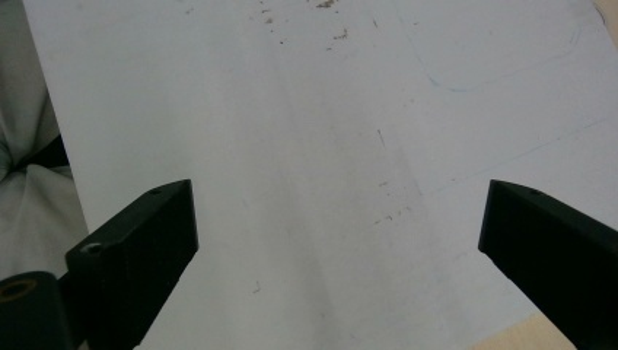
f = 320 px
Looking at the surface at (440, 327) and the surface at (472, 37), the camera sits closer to the surface at (440, 327).
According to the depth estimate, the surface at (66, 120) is 242 mm from the camera.
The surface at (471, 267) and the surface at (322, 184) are 140 mm apart.
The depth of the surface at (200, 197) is 244 mm.
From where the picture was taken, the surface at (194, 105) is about 255 mm away.
